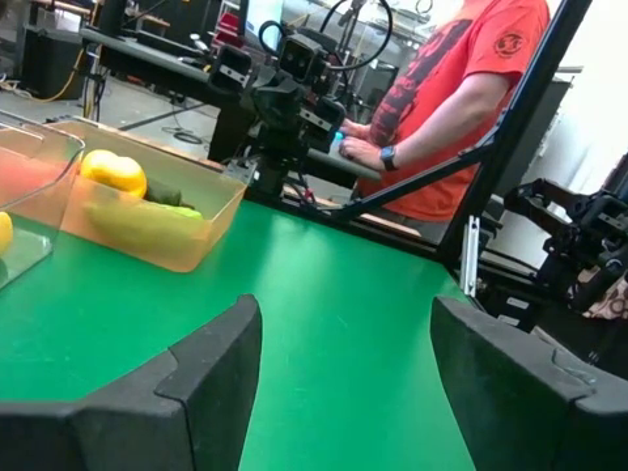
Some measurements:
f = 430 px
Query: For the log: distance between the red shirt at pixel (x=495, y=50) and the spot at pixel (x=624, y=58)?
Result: approximately 3.47 metres
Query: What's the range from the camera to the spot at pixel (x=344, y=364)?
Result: approximately 0.41 metres
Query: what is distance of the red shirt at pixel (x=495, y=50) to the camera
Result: approximately 0.91 metres
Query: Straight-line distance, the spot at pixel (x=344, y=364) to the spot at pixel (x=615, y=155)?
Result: approximately 3.94 metres
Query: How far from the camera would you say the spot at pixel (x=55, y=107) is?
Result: approximately 3.59 metres
